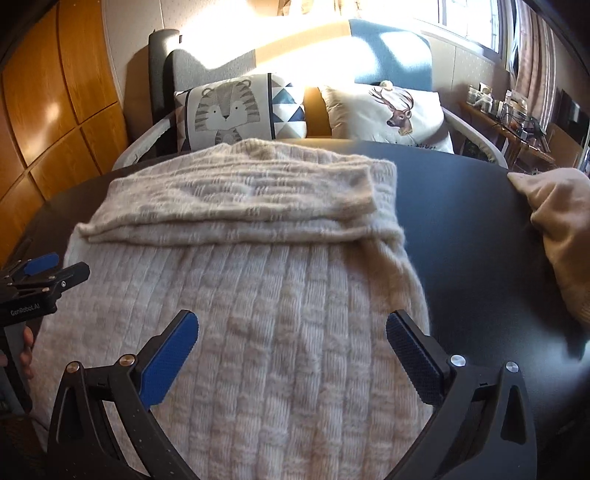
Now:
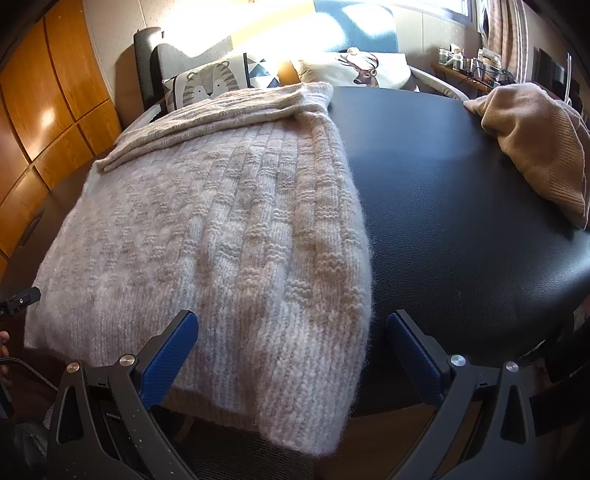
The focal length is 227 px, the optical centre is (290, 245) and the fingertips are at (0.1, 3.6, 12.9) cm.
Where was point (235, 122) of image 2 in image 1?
[271, 237]
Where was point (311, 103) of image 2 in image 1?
[387, 223]
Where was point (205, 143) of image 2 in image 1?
[225, 271]
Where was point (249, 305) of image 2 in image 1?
out of view
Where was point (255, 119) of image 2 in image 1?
[302, 238]
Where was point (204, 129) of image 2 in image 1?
[222, 236]
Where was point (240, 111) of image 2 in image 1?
[279, 214]
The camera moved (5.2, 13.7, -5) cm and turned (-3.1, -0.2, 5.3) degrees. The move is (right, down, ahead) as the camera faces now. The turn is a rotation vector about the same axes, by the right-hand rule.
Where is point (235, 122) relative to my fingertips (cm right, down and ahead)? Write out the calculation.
In image 1: (271, 237)
Lens distortion: too large to triangulate
Depth by eye ≈ 26.1 cm
Right of the camera ≈ -7.3 cm
Down from the camera ≈ -16.2 cm
From the fingertips = (right, down, depth) - fingertips = (-7.3, -16.2, 26.1) - (0.1, 3.6, 12.9) = (-7.4, -19.8, 13.2) cm
Between the fingers? no
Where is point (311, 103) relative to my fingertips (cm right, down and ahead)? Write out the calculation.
In image 1: (387, 223)
Lens distortion: too large to triangulate
Depth by eye ≈ 23.6 cm
Right of the camera ≈ 2.5 cm
Down from the camera ≈ -17.3 cm
From the fingertips = (right, down, depth) - fingertips = (2.5, -17.3, 23.6) - (0.1, 3.6, 12.9) = (2.4, -20.9, 10.7) cm
Between the fingers? no
